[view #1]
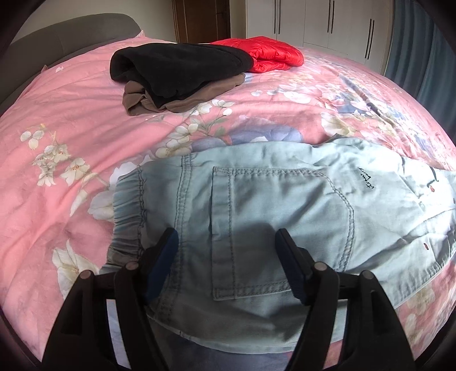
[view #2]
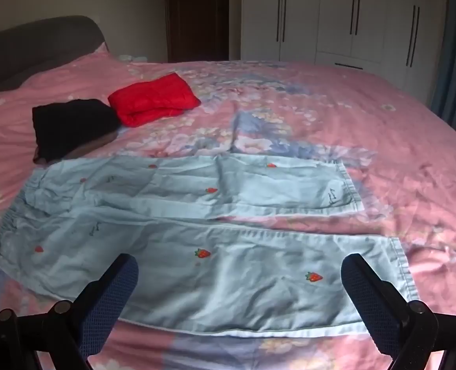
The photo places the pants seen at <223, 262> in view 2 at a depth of twenty-nine centimetres.
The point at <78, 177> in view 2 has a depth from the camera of forty-four centimetres.
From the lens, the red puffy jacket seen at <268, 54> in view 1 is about thirty-four centimetres away.
